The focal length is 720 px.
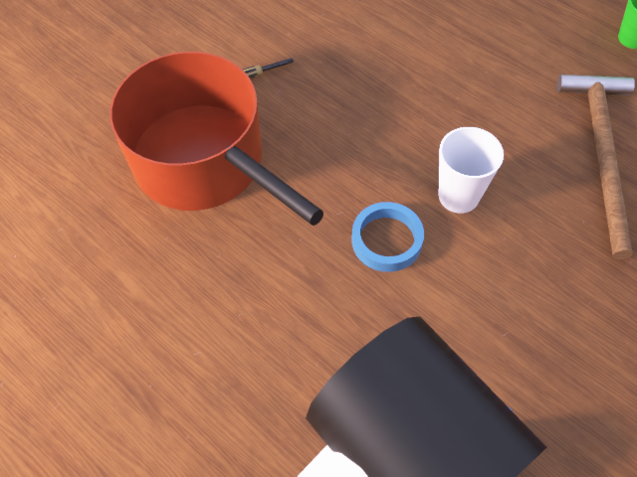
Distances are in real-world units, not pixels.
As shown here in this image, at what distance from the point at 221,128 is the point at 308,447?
49.9 cm

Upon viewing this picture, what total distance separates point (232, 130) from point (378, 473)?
834mm

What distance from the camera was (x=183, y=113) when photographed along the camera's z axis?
1109 millimetres

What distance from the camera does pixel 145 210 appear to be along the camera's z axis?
1027 millimetres

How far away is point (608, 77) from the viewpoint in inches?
43.59

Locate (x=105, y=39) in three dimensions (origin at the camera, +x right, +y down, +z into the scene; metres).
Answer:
(-0.357, -0.333, 1.196)

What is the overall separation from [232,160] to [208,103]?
21.9cm

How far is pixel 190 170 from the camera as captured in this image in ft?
3.075

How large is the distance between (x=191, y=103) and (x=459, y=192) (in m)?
0.439

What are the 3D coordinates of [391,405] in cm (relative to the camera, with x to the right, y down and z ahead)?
(3.2, 7.4, 31.6)

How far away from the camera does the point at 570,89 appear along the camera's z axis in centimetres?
110.9

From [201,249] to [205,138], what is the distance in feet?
0.626

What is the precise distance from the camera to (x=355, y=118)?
1.105 metres

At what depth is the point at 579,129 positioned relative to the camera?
1.088m

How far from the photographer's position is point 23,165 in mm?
1069

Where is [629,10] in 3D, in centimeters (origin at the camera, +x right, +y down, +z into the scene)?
(48.5, -35.6, 112.0)

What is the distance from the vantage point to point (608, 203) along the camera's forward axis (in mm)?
999
